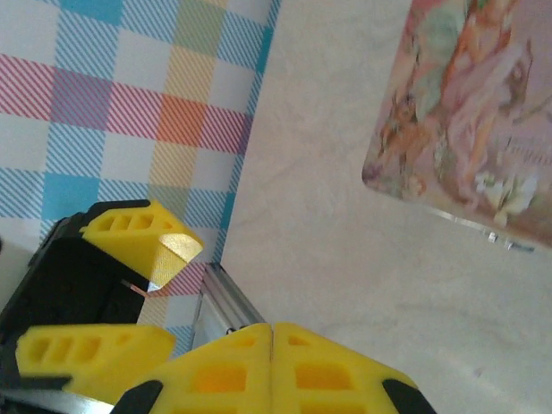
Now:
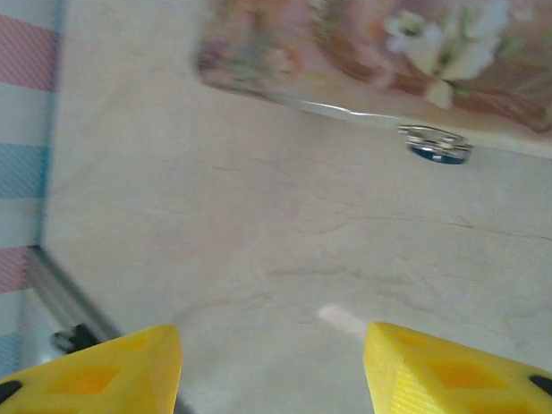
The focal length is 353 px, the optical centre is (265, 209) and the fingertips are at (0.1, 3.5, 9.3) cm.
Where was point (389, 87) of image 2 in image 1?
[475, 210]
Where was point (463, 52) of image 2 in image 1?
[515, 199]
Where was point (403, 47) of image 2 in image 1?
[483, 190]
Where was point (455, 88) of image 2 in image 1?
[509, 217]
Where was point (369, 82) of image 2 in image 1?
[464, 205]
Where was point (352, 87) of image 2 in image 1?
[455, 206]
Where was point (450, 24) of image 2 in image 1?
[510, 183]
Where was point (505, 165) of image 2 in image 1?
out of view
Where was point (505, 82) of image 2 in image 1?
[534, 219]
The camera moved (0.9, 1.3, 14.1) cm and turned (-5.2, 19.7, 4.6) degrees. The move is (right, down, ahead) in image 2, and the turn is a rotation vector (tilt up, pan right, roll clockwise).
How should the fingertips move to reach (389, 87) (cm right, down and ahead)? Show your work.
In image 1: (475, 210)
Lens distortion: small
Without the rotation = (475, 210) rotated by (5.2, -19.7, -4.6) degrees = (333, 169)
Parallax in y = 169 - 87 = 82 px
Pixels from centre = 169 - 209 = -40 px
Depth = (focal length · move down - pixels from centre · move ahead) / parallax = (353 · 1.3 - (-40) · 14.1) / 82 = (458.9 - (-564)) / 82 = 1022.9 / 82 = 12.5 cm
Right of the camera = (x - centre x) · depth / focal length = (389 - 265) · 12.5 / 353 = 4.4 cm
Down from the camera = (y - centre y) · depth / focal length = (87 - 209) · 12.5 / 353 = -4.3 cm
Offset = (right, down, depth) - fingertips = (4.4, -4.3, 12.5) - (0.1, 3.5, 9.3) = (4.3, -7.8, 3.2) cm
Between the fingers? no
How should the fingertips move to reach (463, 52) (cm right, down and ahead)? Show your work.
In image 1: (515, 199)
Lens distortion: small
Without the rotation = (515, 199) rotated by (5.2, -19.7, -4.6) degrees = (362, 158)
Parallax in y = 158 - 52 = 106 px
Pixels from centre = 158 - 209 = -51 px
Depth = (focal length · move down - pixels from centre · move ahead) / parallax = (353 · 1.3 - (-51) · 14.1) / 106 = (458.9 - (-719.1)) / 106 = 1178 / 106 = 11.1 cm
Right of the camera = (x - centre x) · depth / focal length = (463 - 265) · 11.1 / 353 = 6.2 cm
Down from the camera = (y - centre y) · depth / focal length = (52 - 209) · 11.1 / 353 = -4.9 cm
Offset = (right, down, depth) - fingertips = (6.2, -4.9, 11.1) - (0.1, 3.5, 9.3) = (6.1, -8.4, 1.8) cm
Between the fingers? no
